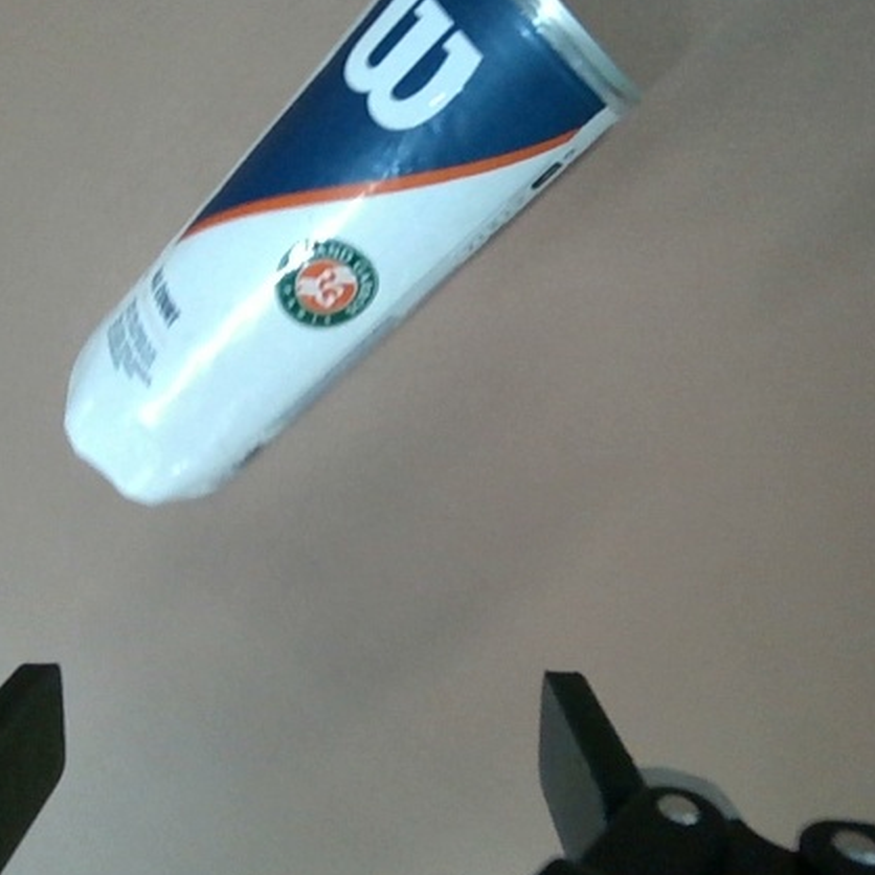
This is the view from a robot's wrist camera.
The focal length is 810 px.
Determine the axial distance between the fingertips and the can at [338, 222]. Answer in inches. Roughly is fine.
The can at [338, 222]: 3 inches.
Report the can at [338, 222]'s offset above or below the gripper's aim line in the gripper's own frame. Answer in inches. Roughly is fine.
The gripper should go 4 inches up.
